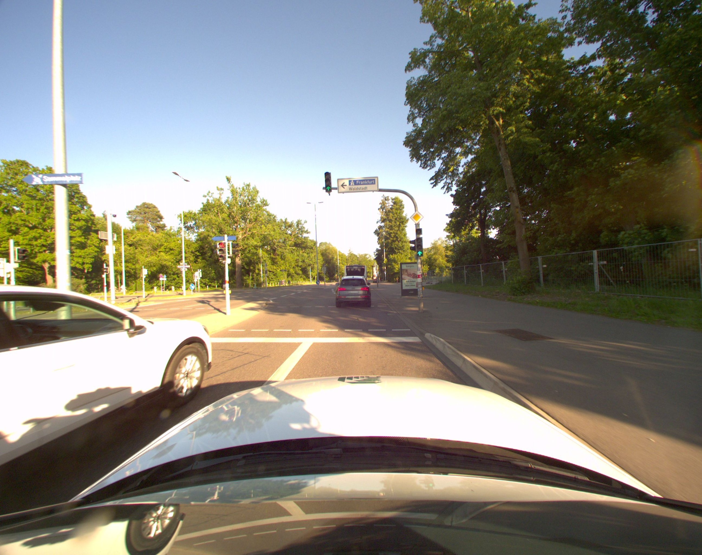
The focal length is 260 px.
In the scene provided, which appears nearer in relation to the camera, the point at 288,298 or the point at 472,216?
the point at 288,298

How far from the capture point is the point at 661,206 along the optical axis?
1107 centimetres

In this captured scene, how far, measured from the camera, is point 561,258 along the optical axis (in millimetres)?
14124

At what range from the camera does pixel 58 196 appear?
16.1 feet

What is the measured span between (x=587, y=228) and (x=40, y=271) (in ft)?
260

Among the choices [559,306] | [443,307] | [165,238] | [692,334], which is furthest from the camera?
[165,238]

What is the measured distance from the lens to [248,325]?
8.75m

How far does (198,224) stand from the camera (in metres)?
54.0

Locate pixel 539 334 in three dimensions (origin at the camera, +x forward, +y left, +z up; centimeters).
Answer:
(568, -396, -124)

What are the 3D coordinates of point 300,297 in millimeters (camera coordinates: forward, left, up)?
(20615, 4323, -1712)

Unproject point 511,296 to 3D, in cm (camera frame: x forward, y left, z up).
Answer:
(1309, -773, -99)

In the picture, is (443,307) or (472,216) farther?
(472,216)

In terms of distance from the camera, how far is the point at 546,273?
1598cm

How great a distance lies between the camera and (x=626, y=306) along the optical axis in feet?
24.8

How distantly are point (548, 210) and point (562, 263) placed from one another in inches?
168

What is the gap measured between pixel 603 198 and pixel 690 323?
28.5 ft

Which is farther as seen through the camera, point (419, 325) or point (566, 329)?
point (419, 325)

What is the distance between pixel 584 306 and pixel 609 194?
7.13 meters

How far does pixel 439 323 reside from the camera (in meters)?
8.29

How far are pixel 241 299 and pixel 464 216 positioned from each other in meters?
21.5

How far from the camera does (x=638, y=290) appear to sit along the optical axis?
968 cm

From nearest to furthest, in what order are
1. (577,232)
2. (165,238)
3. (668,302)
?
(668,302) < (577,232) < (165,238)

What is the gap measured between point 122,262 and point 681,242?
3028 inches
